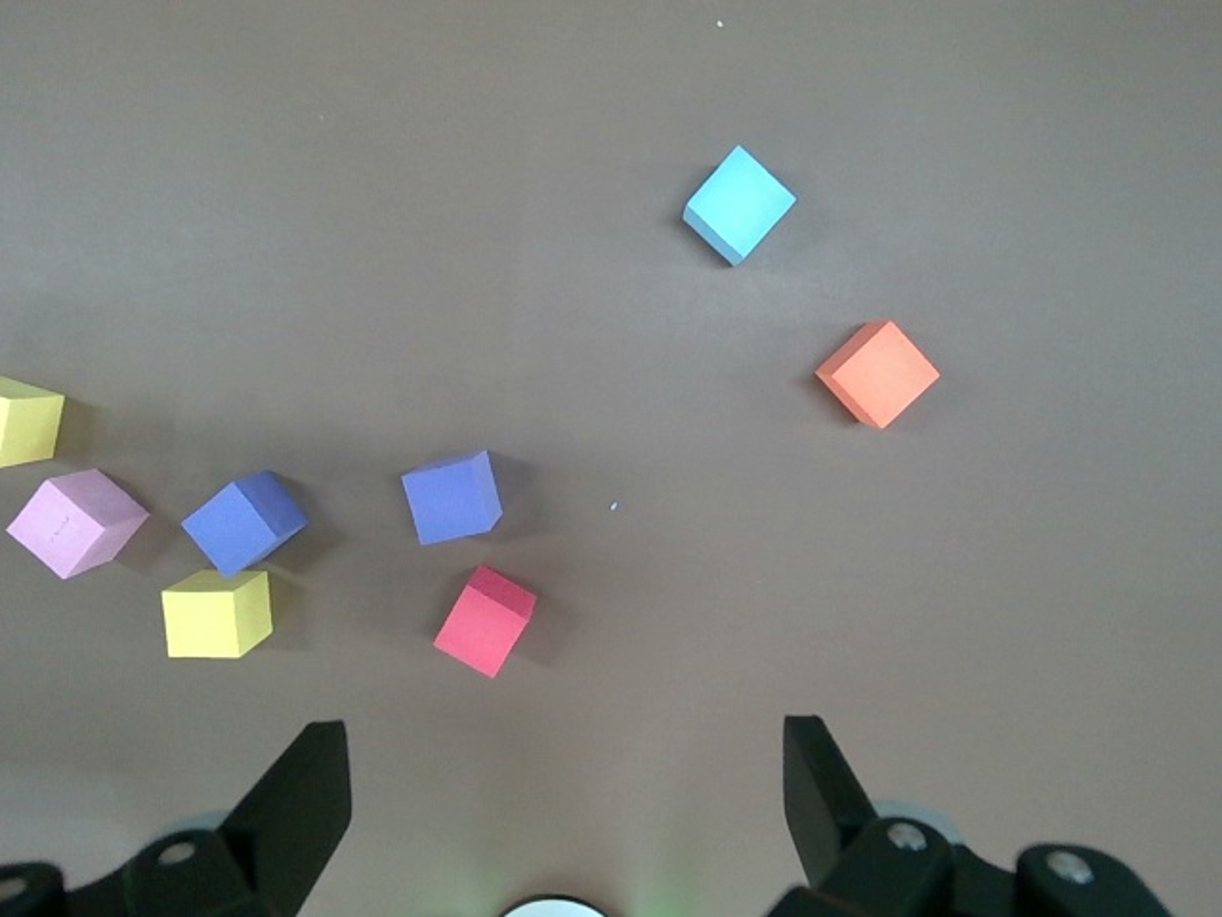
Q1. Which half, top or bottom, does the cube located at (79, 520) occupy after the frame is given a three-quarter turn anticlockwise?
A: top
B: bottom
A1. A

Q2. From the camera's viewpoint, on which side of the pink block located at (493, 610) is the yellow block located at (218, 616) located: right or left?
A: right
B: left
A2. B

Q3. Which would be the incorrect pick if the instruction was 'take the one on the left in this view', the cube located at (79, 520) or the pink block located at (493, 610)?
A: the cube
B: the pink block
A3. B

